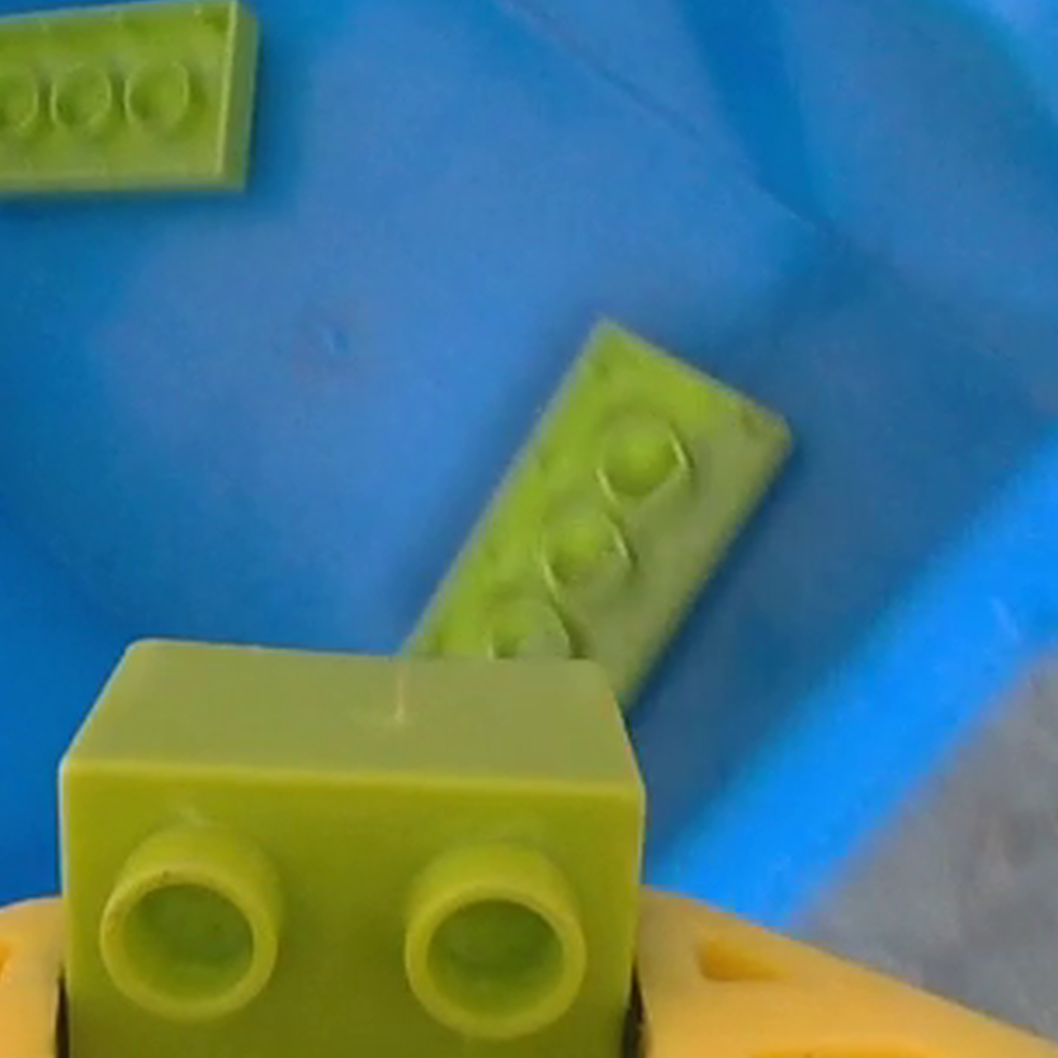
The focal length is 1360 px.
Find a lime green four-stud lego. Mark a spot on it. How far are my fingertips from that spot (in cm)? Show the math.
Where the fingertips would meet: pixel (366, 966), depth ≈ 9.3 cm
Lime green four-stud lego: pixel (636, 483), depth ≈ 19.7 cm
Forward = object depth − fingertip depth = 19.7 − 9.3 = 10.4 cm
Right of the fingertips ≈ 4.0 cm
Down from the fingertips ≈ -3.1 cm
Distance = √(forward² + right² + down²) = √(10.4² + 4.0² + (-3.1)²) = 11.6 cm
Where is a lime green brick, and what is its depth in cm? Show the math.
Location: (352, 875)
Edge pixels: (67, 971), (629, 971)
Size in pixels = 629 − 67 = 562 px
Physical size ≈ 3.2 cm
Distance = focal length × physical size ÷ size in pixels = 1360 × 3.2 ÷ 562 = 7.7 cm
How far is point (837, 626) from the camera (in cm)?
19.8
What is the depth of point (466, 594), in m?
0.209
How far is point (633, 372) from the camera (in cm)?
19.9
